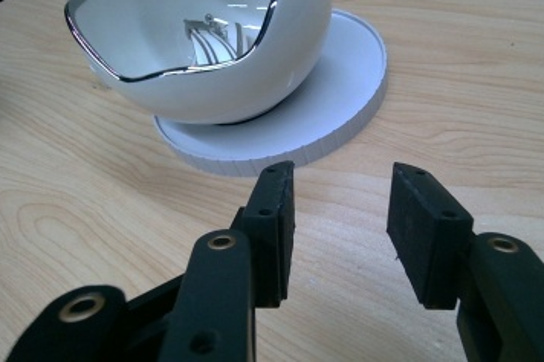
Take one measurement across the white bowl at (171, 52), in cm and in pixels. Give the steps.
Real size ~ 11.1 cm
Edge pixels: (90, 59), (317, 59)
Size in the image = 317 - 90 = 227 px
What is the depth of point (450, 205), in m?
0.077
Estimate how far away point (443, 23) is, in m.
0.254
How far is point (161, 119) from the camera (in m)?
0.224
